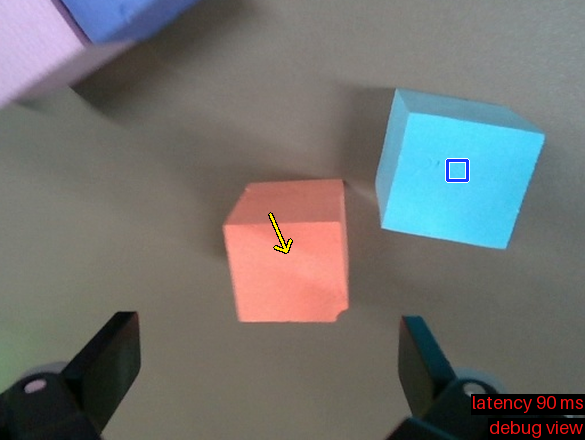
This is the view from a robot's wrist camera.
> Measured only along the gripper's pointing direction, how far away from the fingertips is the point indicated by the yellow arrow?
about 60 mm
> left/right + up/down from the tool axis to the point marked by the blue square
right by 83 mm, up by 59 mm
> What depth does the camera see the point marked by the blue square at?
about 201 mm
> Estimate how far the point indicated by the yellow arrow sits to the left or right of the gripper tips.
right by 5 mm
